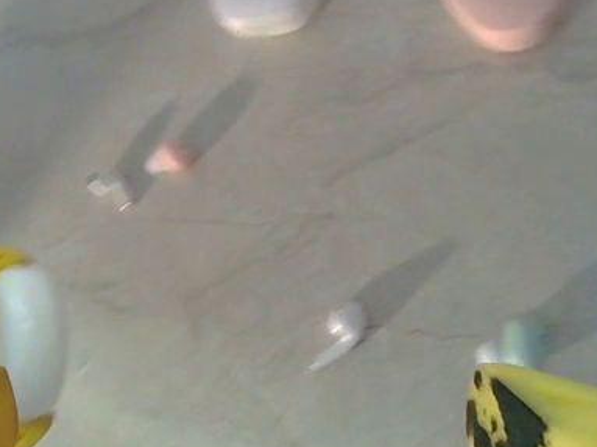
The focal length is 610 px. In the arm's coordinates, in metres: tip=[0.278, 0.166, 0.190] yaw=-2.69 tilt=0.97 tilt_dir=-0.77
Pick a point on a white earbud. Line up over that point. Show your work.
White earbud: pixel (349, 321)
Going straight down, the gripper lands at: (445, 424)
Gap right in the image ≈ -0.033 m
Gap up in the image ≈ 0.042 m
Image right, in the arm's axes = (cos(yaw), sin(yaw)) = (cos(-2.69), sin(-2.69)) = (-0.900, -0.436)
Image up, in the arm's axes = (-sin(yaw), cos(yaw)) = (0.436, -0.900)
Move = gap right * image right + gap up * image up = -0.033 * (-0.900, -0.436) + 0.042 * (0.436, -0.900) = (0.048, -0.023) m
Target = tip + move = (0.278, 0.166) + (0.048, -0.023) = (0.326, 0.143) m
Length of the move = sqrt(0.048^2 + (-0.023)^2) = 0.053 m
Lined up before moving (within 0.02 m)? 0.053 >= 0.02, so no
